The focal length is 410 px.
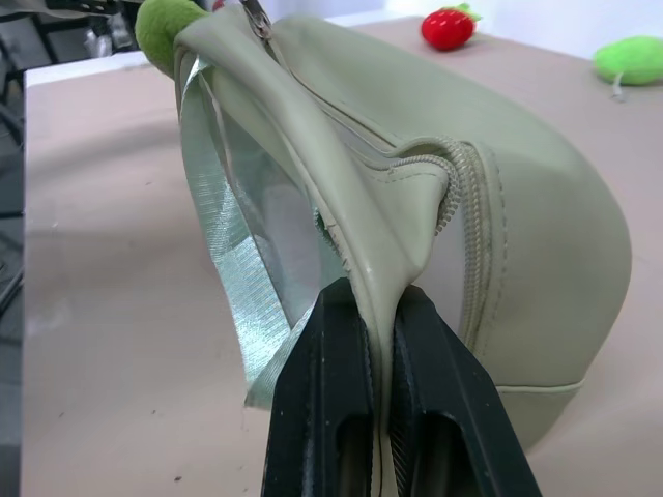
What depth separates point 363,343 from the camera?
0.064m

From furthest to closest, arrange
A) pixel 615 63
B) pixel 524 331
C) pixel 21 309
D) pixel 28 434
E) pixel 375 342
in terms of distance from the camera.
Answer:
pixel 615 63 > pixel 21 309 > pixel 28 434 > pixel 524 331 > pixel 375 342

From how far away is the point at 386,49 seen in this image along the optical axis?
0.152 meters

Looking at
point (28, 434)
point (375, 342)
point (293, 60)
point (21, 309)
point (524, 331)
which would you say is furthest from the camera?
point (21, 309)

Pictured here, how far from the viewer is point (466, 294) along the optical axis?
8.8 centimetres

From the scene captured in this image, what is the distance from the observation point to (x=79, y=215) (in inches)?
13.87

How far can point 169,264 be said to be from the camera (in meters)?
0.295

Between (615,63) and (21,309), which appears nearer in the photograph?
(21,309)

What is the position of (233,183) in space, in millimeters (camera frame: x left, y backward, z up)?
(44, -194, 30)

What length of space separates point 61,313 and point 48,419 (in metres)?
0.080

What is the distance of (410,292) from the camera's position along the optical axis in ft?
0.252

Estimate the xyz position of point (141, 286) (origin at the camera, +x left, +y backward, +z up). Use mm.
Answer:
(127, -279, -27)

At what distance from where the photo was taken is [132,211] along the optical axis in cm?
35.4

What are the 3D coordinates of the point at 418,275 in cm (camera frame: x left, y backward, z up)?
(-1.8, -8.0, -0.6)

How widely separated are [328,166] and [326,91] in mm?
67

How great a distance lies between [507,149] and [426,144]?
1.7 centimetres

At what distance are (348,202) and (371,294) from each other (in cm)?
1.9

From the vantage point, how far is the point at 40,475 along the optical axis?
185 mm

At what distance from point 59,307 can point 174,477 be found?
154mm

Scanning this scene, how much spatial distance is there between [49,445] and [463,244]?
0.717 ft

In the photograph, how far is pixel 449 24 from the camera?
2.238 feet

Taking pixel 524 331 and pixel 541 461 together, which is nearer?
pixel 524 331

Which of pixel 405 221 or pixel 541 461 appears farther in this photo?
pixel 541 461
